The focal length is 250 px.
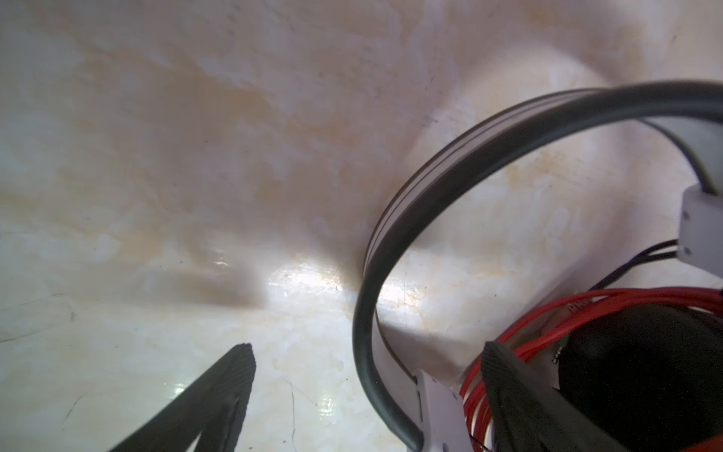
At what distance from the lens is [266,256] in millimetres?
108

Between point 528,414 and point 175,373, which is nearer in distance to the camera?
point 528,414

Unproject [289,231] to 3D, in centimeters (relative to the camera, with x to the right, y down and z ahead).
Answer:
(-3.2, 0.7, 10.7)

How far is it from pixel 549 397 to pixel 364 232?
0.255ft

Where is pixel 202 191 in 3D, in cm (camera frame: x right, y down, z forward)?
(-6.2, -0.8, 9.6)

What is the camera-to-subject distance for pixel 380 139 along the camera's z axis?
0.341 feet

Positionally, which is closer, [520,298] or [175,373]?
[175,373]

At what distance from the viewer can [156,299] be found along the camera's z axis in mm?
104

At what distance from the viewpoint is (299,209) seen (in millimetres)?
105

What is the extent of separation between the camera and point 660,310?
124 mm

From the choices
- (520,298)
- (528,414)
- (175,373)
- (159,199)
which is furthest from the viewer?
(520,298)

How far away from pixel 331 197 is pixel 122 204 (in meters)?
0.08

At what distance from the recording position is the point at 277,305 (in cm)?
11.6

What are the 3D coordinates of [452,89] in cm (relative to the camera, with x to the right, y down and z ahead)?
(3.5, -4.8, 10.4)

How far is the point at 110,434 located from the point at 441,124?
0.20 meters

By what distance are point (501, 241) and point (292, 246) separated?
0.10 metres

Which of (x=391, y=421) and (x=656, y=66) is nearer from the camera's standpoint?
(x=391, y=421)

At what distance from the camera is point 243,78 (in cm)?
8.8

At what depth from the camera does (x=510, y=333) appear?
0.15 m

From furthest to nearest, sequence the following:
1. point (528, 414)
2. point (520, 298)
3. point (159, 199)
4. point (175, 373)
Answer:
point (520, 298), point (175, 373), point (159, 199), point (528, 414)

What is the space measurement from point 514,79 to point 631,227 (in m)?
0.12

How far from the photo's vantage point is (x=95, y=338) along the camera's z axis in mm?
103

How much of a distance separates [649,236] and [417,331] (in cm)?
15.4
